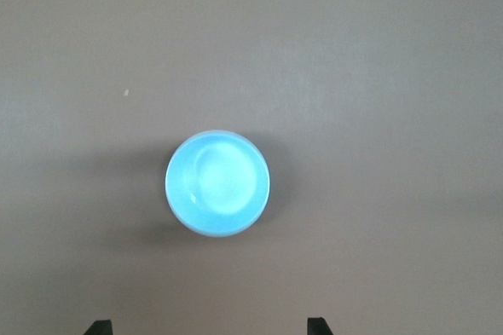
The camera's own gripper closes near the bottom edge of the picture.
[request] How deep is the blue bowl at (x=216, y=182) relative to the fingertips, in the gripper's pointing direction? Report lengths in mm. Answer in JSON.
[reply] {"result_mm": 269}
